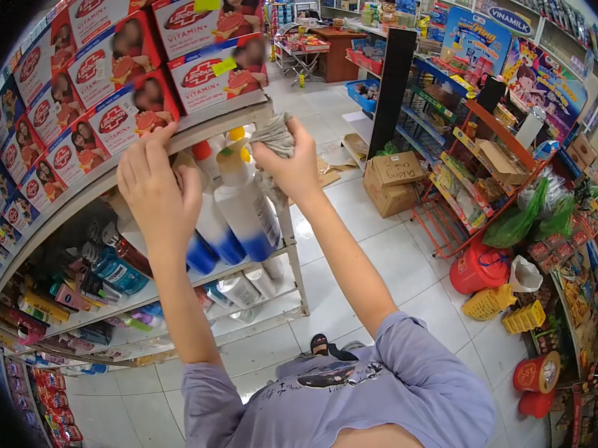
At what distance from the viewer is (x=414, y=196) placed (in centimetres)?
142.5

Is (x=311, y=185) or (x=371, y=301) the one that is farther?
(x=371, y=301)

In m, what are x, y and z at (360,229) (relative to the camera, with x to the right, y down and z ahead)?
(0.391, 0.032, 1.428)

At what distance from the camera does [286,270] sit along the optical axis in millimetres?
721

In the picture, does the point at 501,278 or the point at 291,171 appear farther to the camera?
the point at 501,278

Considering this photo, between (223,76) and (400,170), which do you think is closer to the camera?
(223,76)

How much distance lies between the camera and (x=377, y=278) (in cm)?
30.4

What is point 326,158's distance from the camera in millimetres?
1824

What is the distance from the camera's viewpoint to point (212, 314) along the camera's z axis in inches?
26.02

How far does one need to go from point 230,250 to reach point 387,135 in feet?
4.697

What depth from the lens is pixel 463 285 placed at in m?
1.132

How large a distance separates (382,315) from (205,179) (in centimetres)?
31.3

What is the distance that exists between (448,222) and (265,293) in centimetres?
147.5

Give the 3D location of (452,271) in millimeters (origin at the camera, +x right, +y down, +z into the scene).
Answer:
(1017, 318, 1248)

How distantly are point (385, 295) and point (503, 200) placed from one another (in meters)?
1.271

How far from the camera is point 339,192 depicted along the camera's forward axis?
1.605 metres

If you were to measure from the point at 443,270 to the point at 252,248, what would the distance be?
1.449m

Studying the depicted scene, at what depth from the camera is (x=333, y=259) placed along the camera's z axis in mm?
287

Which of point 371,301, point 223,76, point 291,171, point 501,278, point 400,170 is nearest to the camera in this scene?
point 223,76

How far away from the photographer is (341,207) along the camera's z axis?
5.027 ft

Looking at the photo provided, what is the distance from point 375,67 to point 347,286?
4.164 ft

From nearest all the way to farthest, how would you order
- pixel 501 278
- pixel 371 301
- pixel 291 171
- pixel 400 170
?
1. pixel 291 171
2. pixel 371 301
3. pixel 501 278
4. pixel 400 170

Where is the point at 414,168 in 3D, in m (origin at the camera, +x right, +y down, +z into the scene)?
(0.750, -0.369, 1.334)
